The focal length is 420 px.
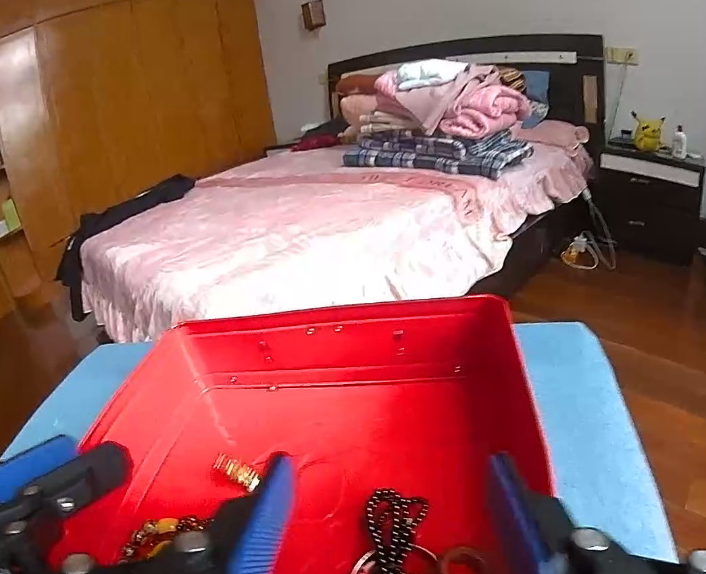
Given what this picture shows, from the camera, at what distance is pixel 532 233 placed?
1.356 meters

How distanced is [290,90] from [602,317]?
10.078 ft

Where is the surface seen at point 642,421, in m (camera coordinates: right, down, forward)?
(0.692, 0.299, 0.779)

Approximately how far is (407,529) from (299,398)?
0.496 feet

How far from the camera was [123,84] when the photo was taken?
254.4 centimetres

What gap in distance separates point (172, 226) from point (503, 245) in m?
0.981

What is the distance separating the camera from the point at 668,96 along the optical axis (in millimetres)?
1438

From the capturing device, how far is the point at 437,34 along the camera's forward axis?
2.191m

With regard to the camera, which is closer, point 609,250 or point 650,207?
point 650,207

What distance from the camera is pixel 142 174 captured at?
9.371 ft

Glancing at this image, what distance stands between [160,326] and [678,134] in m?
1.928

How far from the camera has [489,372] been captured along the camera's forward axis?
0.251 m

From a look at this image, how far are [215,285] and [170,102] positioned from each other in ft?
9.622

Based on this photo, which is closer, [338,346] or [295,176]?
[338,346]

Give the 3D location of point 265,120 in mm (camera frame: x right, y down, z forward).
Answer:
(-813, -1541, 3543)

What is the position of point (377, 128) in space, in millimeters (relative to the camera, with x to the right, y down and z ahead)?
(76, -548, 1362)

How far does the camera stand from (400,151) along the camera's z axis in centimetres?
131.6

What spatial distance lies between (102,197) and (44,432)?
293.6cm

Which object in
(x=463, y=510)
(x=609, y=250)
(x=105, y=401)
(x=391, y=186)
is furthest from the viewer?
(x=609, y=250)

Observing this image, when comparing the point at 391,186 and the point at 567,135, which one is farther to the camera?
the point at 567,135

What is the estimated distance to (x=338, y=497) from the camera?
21.6cm

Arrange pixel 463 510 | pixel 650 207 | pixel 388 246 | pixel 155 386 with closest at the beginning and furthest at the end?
pixel 463 510, pixel 155 386, pixel 388 246, pixel 650 207

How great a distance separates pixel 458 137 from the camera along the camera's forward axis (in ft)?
3.850
